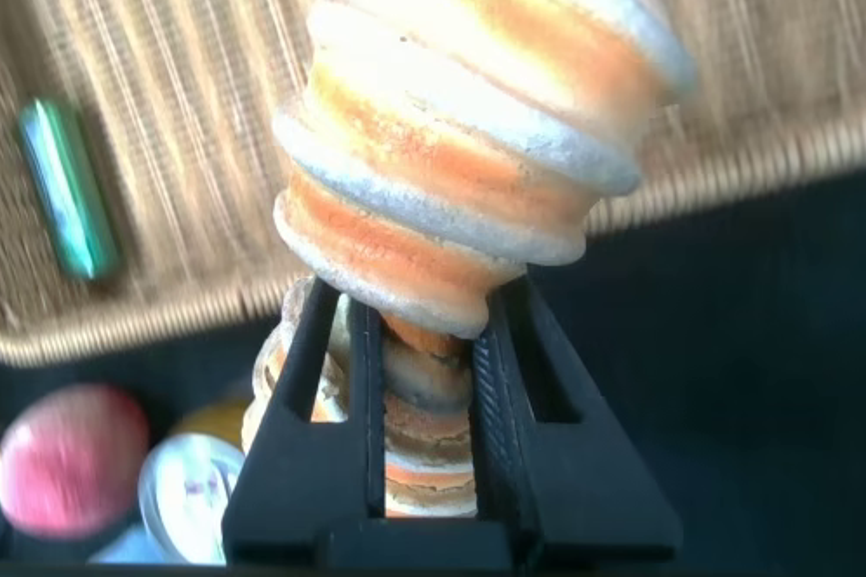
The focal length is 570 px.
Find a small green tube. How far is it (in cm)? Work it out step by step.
Pixel: (77, 218)
Opposite edges: (40, 100), (96, 279)
Apparent size = √((96 − 40)² + (279 − 100)²) = 188 px
True size ≈ 8.8 cm
Distance from the camera = focal length × true size ÷ apparent size = 570 × 8.8 ÷ 188 = 26.7 cm
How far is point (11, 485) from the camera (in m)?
0.262
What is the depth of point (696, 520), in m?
0.242
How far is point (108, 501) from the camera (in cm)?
27.3
